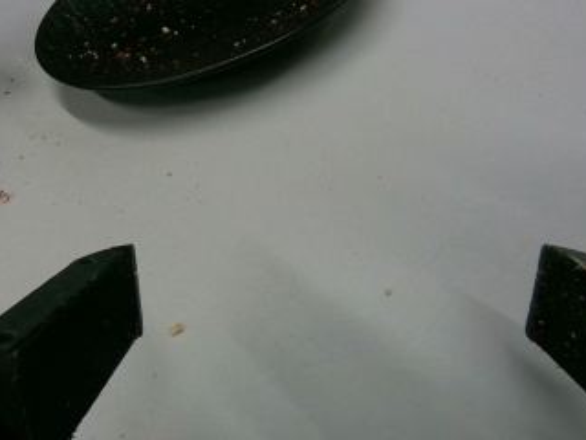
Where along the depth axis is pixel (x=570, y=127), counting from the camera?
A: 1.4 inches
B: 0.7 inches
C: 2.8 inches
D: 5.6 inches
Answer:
D
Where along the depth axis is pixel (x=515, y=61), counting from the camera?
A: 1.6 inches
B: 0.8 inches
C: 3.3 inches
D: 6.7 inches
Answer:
D
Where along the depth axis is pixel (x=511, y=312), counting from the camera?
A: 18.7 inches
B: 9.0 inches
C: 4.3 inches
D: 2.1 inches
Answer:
C
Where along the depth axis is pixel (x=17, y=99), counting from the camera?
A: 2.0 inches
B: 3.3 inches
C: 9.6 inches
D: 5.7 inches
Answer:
C
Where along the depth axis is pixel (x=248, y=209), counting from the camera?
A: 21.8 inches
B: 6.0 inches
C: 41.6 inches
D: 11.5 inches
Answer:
B
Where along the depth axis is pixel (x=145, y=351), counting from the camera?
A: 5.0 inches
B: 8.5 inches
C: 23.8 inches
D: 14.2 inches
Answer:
A
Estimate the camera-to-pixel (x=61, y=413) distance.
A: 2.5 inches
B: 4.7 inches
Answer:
A
